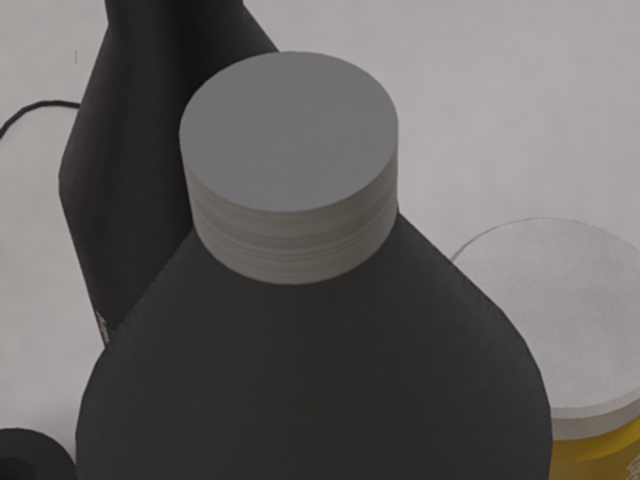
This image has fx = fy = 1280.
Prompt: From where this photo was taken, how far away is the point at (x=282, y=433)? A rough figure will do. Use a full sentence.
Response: In this image, the depth of the point at (x=282, y=433) is roughly 192 mm.

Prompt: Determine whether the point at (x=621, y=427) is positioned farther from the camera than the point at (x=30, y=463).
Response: no

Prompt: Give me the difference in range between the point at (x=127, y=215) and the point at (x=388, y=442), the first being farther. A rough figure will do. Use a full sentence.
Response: The depth offset of the point at (x=127, y=215) relative to the point at (x=388, y=442) is 115 mm.

